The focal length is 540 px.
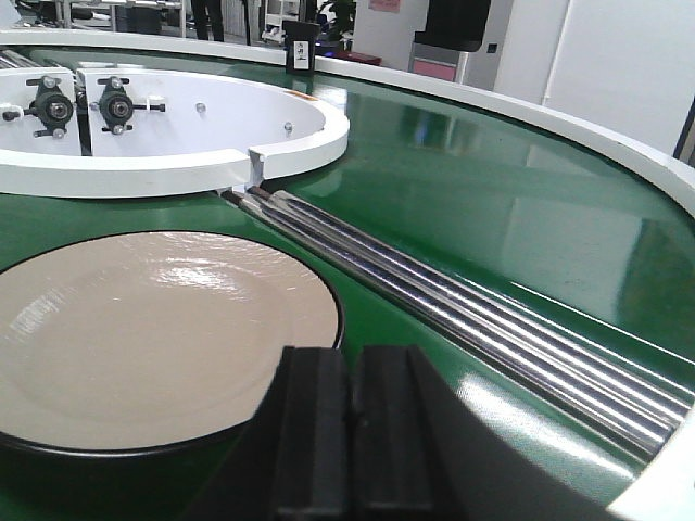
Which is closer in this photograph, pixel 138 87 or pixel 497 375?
pixel 497 375

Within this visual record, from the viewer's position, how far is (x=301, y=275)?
1.256 ft

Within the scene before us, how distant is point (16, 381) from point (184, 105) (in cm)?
87.6

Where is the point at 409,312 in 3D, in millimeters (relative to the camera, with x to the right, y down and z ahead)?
(52, 57, 448)

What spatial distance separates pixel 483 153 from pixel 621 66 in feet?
8.046

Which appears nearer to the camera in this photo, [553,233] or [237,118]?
[553,233]

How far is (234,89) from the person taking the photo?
41.68 inches

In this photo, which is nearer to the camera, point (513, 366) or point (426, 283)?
point (513, 366)

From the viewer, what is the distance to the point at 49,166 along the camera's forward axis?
54.4 centimetres

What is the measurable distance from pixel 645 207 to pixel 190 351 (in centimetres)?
67.8

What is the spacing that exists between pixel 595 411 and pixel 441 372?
0.104m

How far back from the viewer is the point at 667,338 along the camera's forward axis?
1.478 feet

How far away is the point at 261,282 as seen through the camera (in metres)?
0.383

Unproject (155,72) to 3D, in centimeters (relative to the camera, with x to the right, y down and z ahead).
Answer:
(-36.6, -32.9, 103.3)

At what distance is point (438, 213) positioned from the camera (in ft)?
2.138

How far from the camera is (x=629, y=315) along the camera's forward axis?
1.565 feet

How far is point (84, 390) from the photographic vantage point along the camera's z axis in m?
0.278

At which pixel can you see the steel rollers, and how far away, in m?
(468,314), 0.453 m
